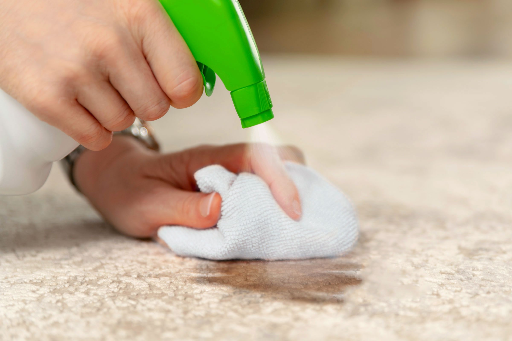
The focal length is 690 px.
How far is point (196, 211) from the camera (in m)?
0.402
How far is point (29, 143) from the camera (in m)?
0.388
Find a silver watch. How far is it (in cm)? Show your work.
Pixel: (132, 130)
Edge pixels: (62, 167), (152, 129)
Size in the image = sqrt((152 - 62)^2 + (167 - 129)^2) = 98 px
Actual size: about 7.2 cm
Depth = focal length * actual size / size in the image = 690 * 7.2 / 98 = 50.7 cm
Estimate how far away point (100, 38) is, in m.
0.365
